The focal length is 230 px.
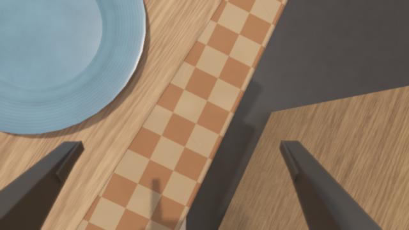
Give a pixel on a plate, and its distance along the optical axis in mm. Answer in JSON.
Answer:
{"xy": [65, 59], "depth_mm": 226}

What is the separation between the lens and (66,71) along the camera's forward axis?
22.6 centimetres

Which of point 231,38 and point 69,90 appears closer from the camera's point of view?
point 69,90

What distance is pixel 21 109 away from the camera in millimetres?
214

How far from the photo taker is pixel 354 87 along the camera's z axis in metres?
1.178

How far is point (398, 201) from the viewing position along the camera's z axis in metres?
0.346

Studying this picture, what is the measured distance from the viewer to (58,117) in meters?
0.214

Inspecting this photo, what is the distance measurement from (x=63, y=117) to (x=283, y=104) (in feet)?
3.537

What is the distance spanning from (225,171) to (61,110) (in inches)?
38.09

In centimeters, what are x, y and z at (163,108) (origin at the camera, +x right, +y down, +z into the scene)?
(-4.2, -0.7, 23.5)

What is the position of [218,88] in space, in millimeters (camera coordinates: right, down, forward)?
(14, -28, 240)

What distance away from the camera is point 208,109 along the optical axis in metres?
0.238

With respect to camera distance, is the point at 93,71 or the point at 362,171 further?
the point at 362,171

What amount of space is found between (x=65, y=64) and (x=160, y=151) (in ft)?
0.420

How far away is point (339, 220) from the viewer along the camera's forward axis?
0.205 feet

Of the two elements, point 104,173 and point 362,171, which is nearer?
point 104,173

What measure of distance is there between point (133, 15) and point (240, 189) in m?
0.969

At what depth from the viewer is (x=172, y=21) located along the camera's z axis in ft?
0.785
